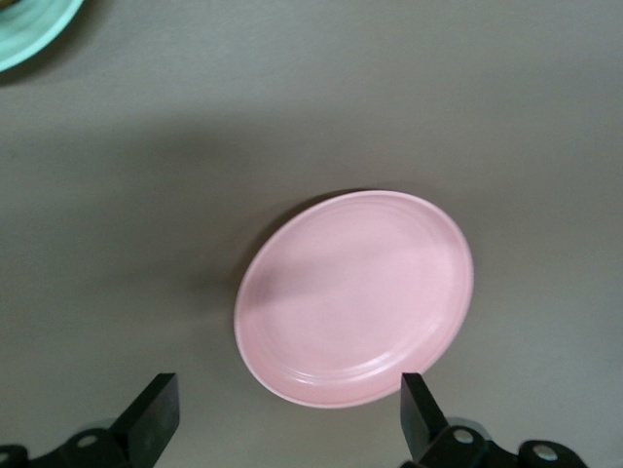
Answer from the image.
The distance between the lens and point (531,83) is 11 in.
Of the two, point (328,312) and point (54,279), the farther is point (328,312).
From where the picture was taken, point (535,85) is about 12 in away.
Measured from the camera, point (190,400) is 12 in away.
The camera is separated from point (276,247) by 11 in.
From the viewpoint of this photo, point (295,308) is 12 in away.
